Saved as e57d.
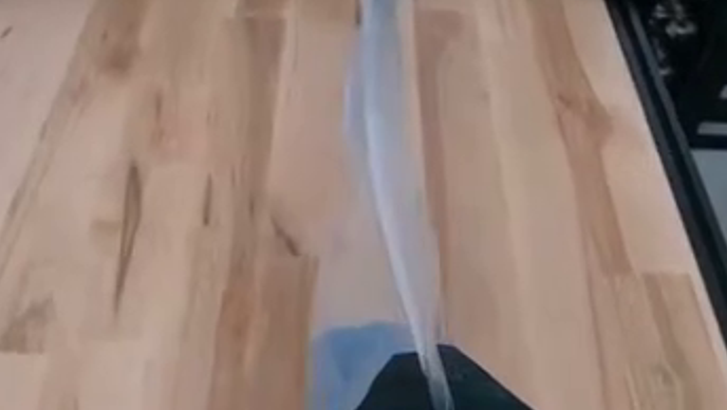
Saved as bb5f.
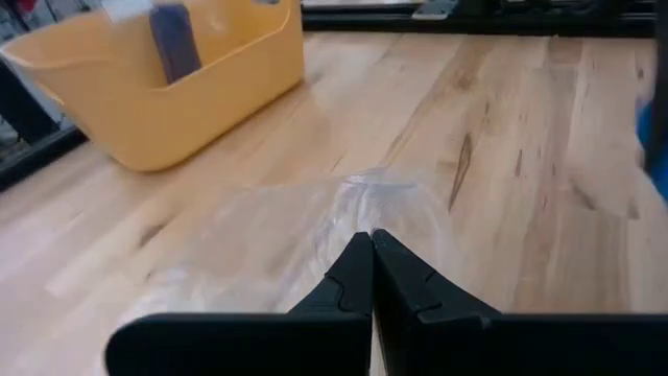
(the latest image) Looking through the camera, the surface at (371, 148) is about 307 millimetres away.
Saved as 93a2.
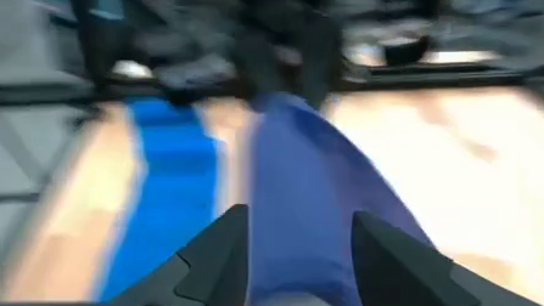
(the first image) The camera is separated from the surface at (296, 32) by 476 millimetres.
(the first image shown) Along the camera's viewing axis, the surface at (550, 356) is 317 millimetres out.
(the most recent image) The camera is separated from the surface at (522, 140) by 550 millimetres.
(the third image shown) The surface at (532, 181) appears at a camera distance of 471 millimetres.
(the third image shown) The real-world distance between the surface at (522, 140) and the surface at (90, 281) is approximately 566 millimetres.
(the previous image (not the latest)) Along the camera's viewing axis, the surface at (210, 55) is 458 millimetres out.
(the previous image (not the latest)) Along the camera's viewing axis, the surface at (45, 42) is 340 millimetres out.
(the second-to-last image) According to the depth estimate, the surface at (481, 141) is 291 millimetres from the camera.
